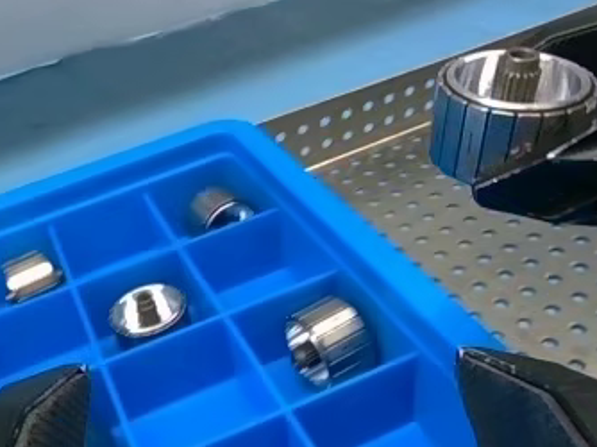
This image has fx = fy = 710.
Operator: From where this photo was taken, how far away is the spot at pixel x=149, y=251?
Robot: 0.345 metres.
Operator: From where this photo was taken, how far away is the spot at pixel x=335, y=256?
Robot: 0.279 metres.
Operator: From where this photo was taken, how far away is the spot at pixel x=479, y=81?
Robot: 0.183 metres.
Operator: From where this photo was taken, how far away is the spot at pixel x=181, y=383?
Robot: 0.267 metres.
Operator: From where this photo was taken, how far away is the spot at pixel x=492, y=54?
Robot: 0.184 metres.
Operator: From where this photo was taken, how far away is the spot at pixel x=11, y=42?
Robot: 0.569 metres.
